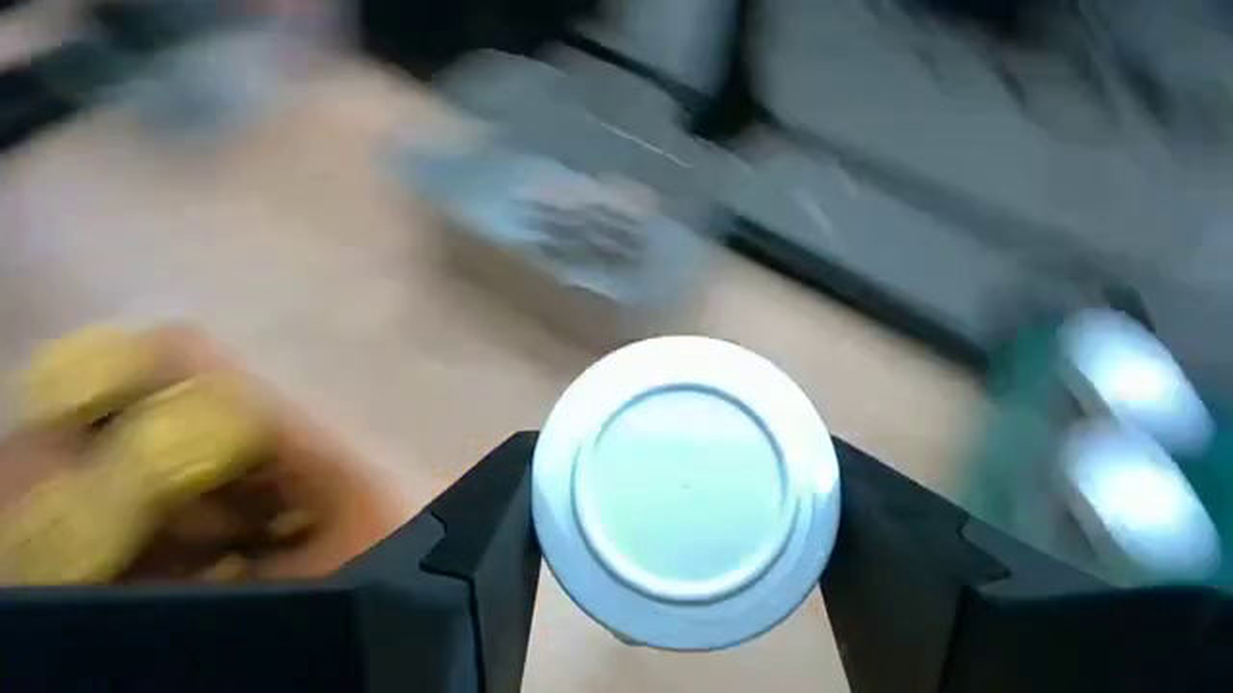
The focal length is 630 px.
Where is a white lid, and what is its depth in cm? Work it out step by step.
Position in the image: (686, 472)
Edges: (686, 337), (686, 649)
Span in the image = 649 − 337 = 312 px
Real span ≈ 4.3 cm
Distance = focal length × real span / span in the image = 630 × 4.3 / 312 = 8.7 cm
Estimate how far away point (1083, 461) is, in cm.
27.2
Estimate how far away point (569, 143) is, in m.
0.477
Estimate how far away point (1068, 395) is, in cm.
30.6
